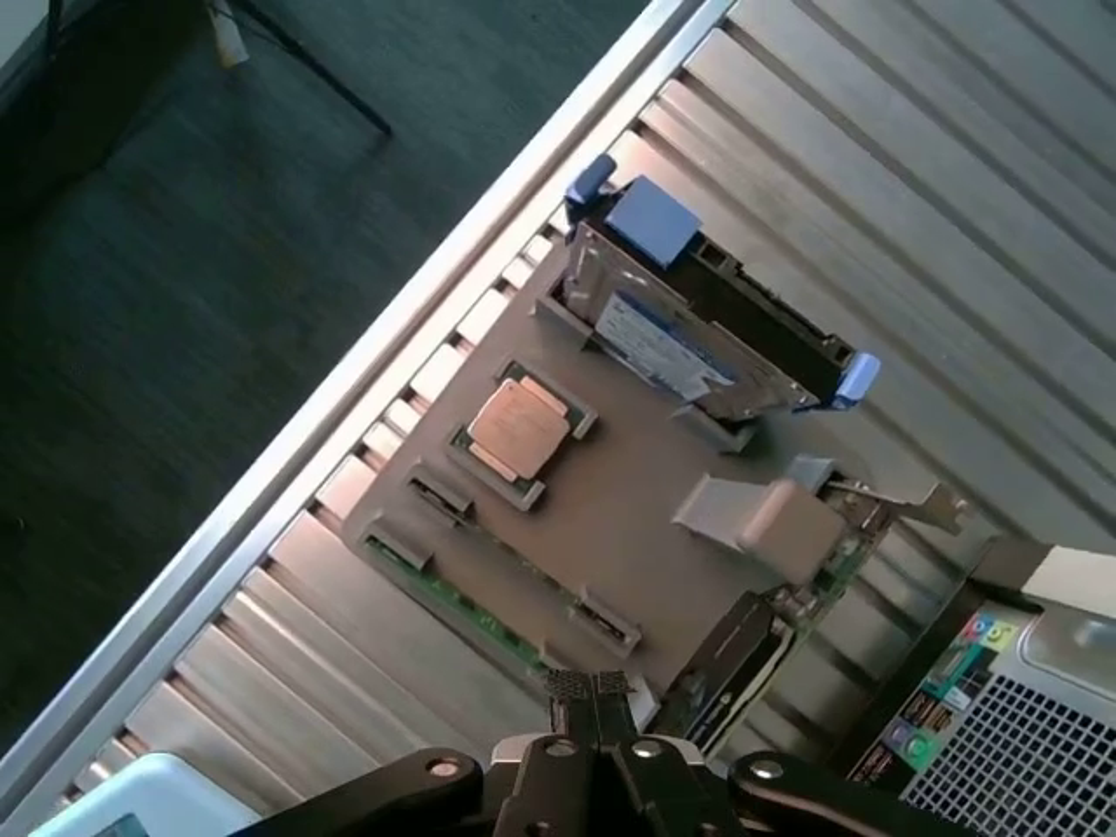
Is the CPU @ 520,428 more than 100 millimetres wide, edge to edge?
No.

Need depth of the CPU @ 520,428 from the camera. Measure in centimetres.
Approx. 35.8 centimetres.

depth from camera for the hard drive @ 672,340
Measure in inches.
Approx. 10.7 inches.

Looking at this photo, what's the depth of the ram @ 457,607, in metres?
Approx. 0.344 metres.

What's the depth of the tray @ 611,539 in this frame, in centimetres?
Approx. 37.1 centimetres.

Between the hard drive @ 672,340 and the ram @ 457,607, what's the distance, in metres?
Approx. 0.173 metres.

